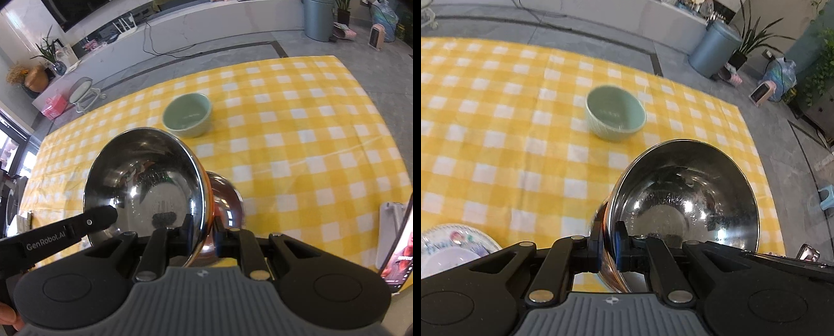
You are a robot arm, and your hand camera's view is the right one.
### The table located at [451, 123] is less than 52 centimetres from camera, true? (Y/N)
Y.

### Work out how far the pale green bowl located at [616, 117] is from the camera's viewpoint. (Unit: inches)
15.6

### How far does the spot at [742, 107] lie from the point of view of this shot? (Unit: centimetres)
159.1

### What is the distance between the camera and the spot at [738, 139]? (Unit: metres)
0.544

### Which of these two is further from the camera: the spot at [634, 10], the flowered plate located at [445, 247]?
spot at [634, 10]

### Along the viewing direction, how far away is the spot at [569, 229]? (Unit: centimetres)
27.9

